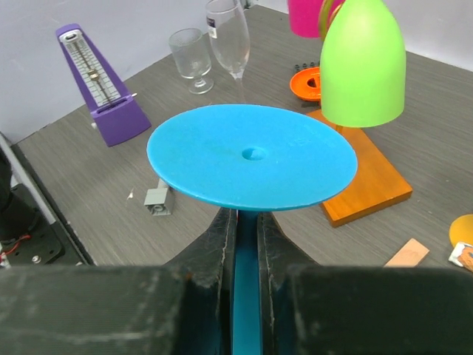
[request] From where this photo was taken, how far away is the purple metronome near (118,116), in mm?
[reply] Its depth is about 584 mm.
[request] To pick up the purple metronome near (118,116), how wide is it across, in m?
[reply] Looks like 0.067 m.
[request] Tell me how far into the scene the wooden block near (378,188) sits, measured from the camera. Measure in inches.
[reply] That's 17.5 in.
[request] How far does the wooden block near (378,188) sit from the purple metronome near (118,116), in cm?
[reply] That's roughly 46.3 cm.
